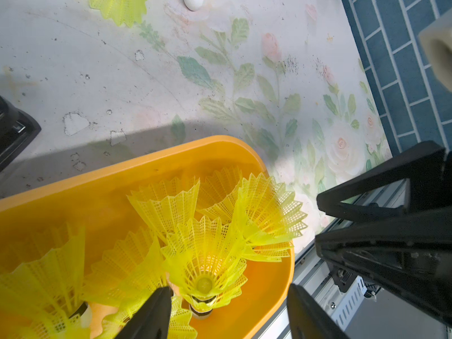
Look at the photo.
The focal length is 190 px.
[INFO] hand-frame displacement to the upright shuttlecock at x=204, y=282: 2.0 cm to the left, 4.8 cm down and 3.9 cm forward.
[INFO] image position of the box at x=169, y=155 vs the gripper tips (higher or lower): Higher.
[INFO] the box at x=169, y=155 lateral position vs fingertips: 4.6 cm to the left.
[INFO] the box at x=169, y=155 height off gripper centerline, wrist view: 3.8 cm up.
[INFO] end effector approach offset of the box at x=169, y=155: 7.7 cm.
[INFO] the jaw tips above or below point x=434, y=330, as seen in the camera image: Above.
